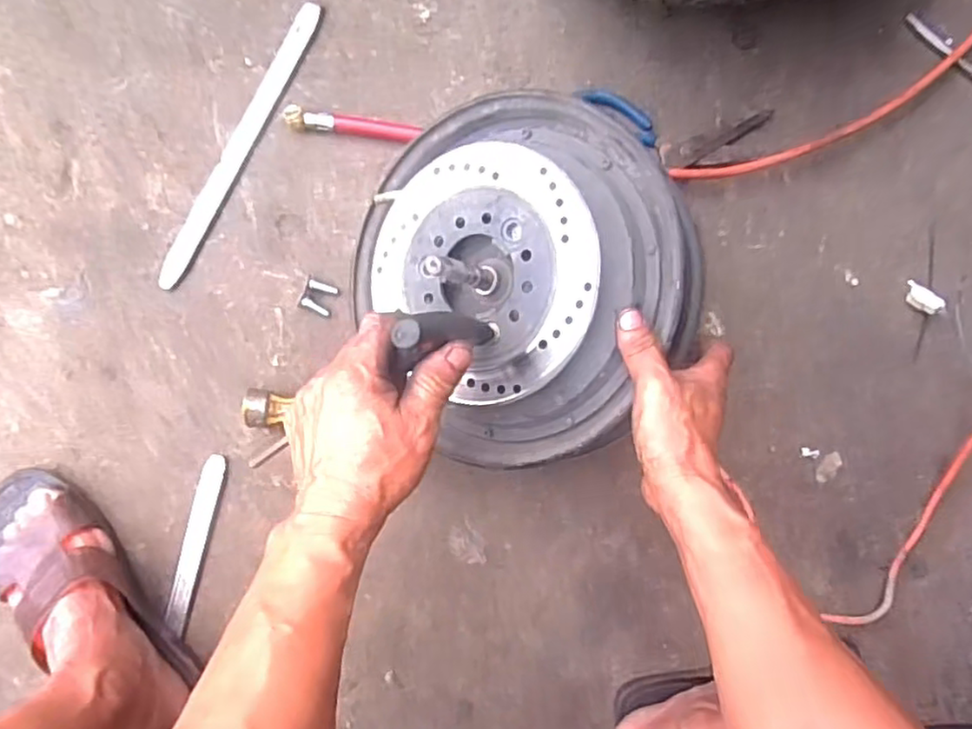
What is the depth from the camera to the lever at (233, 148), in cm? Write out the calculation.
Edges: (319, 3), (161, 290)
Actual span across the line of sight ~ 28.4 cm
Apparent span = sqrt((319 - 161)**2 + (290 - 3)**2) = 328 px
Focal length ~ 670 px
Depth = focal length * actual span / apparent span = 670 * 28.4 / 328 = 58.0 cm
